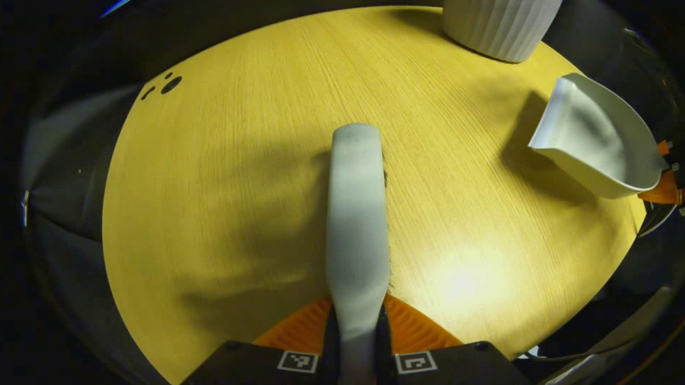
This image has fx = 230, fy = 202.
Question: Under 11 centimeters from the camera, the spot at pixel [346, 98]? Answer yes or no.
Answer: no

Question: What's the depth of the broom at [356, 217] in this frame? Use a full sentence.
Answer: Judging by eye, the broom at [356, 217] is 13 centimeters from the camera.

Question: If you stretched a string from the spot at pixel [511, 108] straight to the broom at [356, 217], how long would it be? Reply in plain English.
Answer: Straight-line distance, the spot at pixel [511, 108] to the broom at [356, 217]: 26 centimeters.

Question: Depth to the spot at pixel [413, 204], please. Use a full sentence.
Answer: In camera coordinates, the spot at pixel [413, 204] has a depth of 18 centimeters.

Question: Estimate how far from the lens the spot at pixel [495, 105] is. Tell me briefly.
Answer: The spot at pixel [495, 105] sits 21 centimeters from the camera.

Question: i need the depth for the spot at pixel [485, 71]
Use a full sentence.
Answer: Relative to the camera, the spot at pixel [485, 71] sits at a depth of 24 centimeters.

